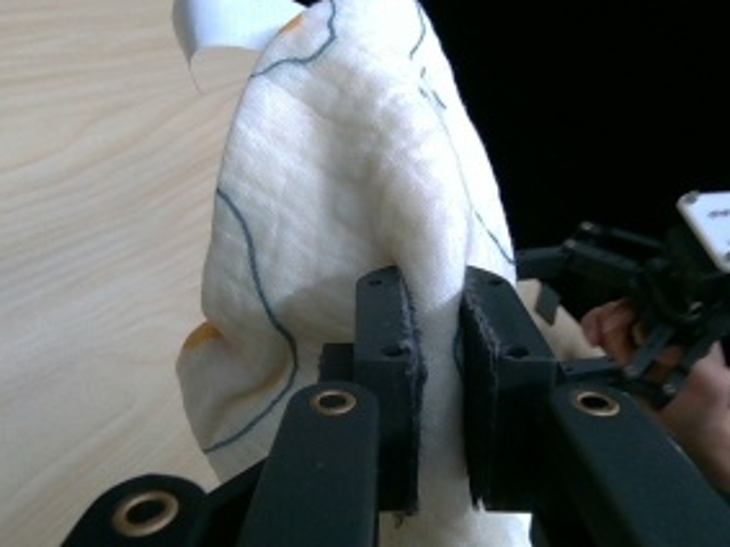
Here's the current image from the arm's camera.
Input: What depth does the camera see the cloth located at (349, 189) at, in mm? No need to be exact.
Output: 107mm
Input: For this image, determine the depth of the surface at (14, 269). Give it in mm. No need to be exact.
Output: 239mm
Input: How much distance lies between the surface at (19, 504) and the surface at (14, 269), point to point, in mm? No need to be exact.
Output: 97mm
